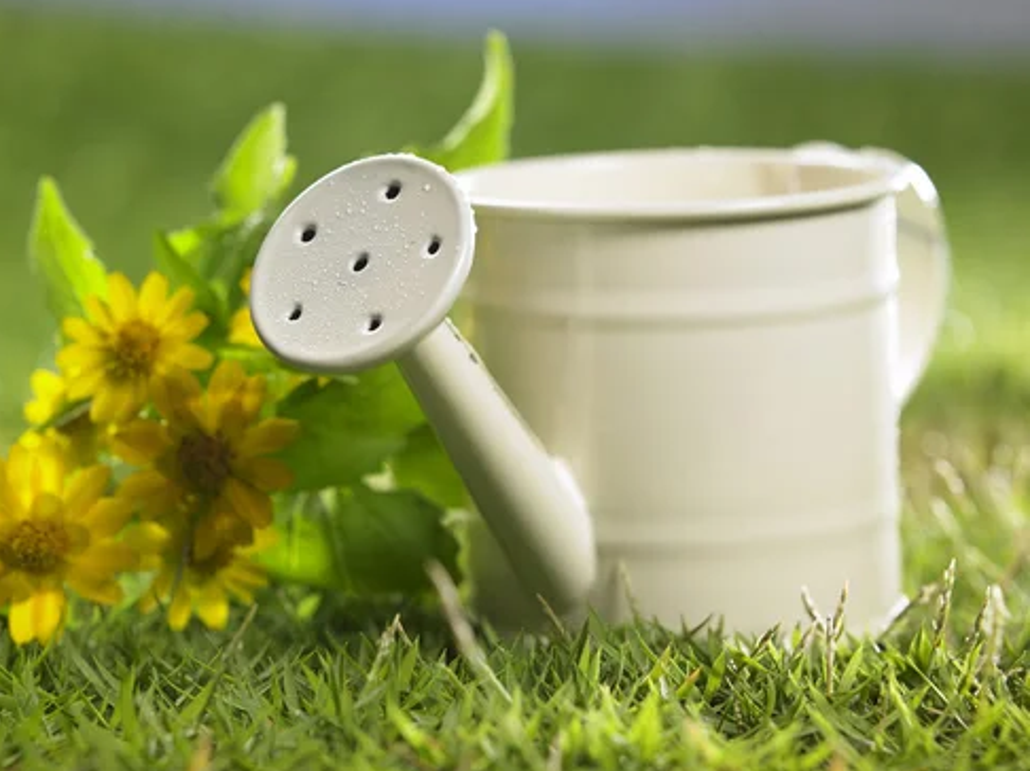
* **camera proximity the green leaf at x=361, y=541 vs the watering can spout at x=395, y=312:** The watering can spout.
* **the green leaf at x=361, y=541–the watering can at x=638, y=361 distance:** 0.087 meters.
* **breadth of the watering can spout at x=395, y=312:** 0.042 meters.
